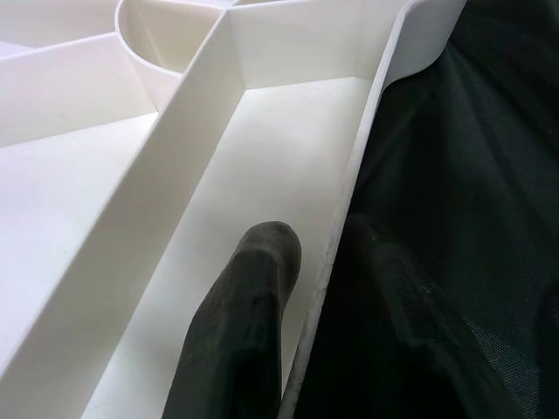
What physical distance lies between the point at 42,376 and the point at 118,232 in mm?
41

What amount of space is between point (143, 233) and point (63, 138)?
0.091m

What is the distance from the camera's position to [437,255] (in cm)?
10.5

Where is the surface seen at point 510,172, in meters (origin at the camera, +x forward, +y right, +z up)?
(0.116, 0.075, 0.012)

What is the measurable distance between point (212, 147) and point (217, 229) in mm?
37

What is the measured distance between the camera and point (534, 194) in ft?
0.367

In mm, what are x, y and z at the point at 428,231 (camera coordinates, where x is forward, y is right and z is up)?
(109, 45, -7)

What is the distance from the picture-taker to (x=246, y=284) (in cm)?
6.4

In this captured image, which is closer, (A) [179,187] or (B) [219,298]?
(B) [219,298]

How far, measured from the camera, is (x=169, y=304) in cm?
12.0

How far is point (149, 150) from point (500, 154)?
0.382ft

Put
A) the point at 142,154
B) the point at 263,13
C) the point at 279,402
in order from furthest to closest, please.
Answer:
the point at 263,13, the point at 142,154, the point at 279,402

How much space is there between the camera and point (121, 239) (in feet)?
0.356

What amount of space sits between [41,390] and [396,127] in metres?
0.132

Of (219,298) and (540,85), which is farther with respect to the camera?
(540,85)

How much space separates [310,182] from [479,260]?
2.52 inches

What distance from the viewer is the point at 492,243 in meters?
0.106

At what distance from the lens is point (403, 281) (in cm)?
6.4

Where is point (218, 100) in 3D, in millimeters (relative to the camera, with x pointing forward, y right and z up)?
(147, -26, 44)

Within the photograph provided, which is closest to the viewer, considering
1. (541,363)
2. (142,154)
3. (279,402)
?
(279,402)

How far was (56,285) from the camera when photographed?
0.289 feet

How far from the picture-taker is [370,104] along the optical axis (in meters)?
0.106
